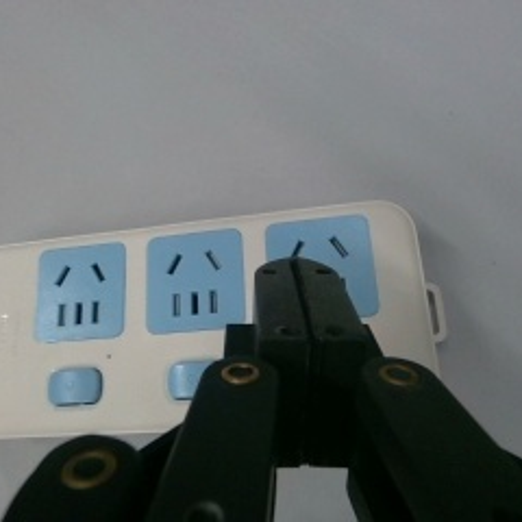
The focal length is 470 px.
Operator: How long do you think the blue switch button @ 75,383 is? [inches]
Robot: Best guess, 0.7 inches.
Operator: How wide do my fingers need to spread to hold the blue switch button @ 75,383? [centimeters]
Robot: Roughly 1.2 centimeters.
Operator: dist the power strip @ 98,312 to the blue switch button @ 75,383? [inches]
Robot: Estimated: 1.0 inches.
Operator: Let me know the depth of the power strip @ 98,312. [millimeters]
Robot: It's roughly 163 millimeters from the lens.
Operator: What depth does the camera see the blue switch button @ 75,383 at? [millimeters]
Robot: 157 millimeters, roughly.
